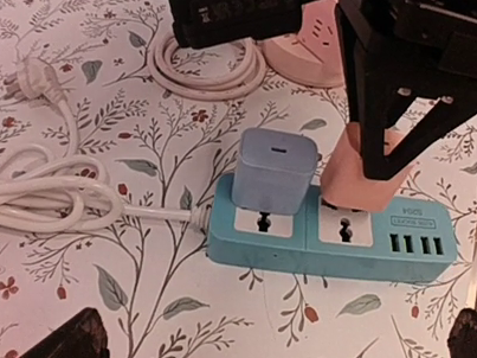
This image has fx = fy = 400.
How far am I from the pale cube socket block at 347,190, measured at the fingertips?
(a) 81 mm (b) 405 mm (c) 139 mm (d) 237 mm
(c) 139 mm
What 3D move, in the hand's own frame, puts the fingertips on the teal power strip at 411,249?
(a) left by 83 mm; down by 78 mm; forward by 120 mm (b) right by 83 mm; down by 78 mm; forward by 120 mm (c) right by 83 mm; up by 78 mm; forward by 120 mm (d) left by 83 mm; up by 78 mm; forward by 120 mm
(b) right by 83 mm; down by 78 mm; forward by 120 mm
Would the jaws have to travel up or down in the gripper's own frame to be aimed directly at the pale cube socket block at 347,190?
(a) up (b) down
(b) down
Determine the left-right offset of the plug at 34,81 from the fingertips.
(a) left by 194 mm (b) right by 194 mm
(a) left by 194 mm
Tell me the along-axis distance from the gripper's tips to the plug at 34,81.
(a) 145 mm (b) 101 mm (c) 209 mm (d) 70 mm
(c) 209 mm
